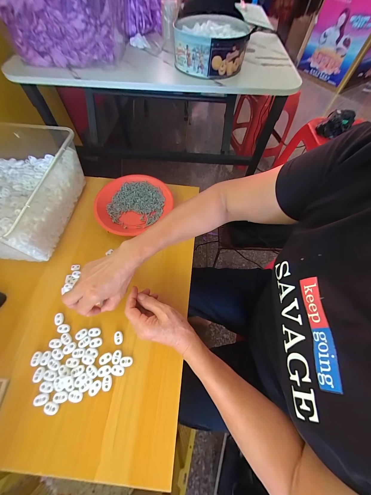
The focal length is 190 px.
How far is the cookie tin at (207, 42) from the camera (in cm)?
51.9
